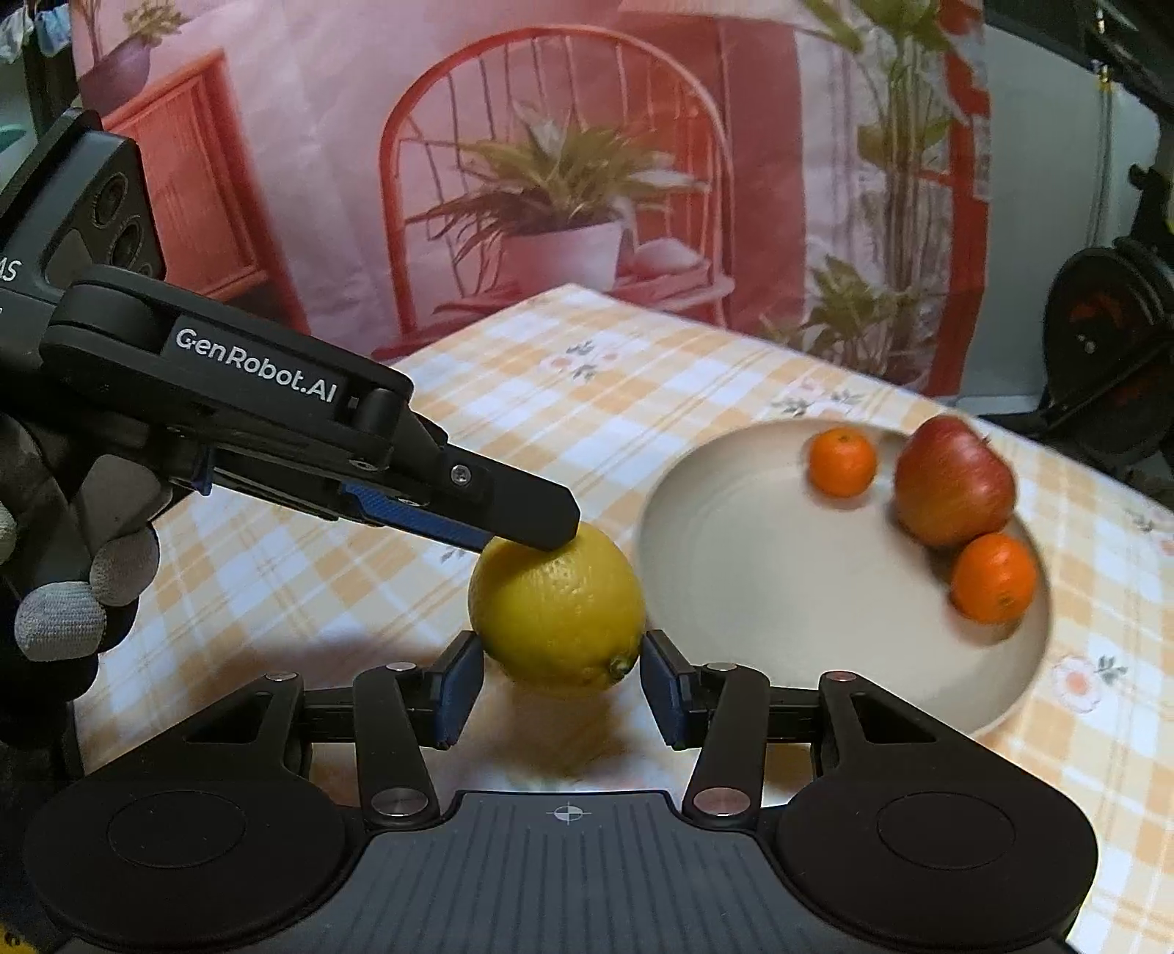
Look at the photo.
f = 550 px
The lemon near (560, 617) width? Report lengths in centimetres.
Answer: Roughly 4.6 centimetres
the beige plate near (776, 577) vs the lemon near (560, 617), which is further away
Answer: The beige plate
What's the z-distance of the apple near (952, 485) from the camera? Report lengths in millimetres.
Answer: Roughly 194 millimetres
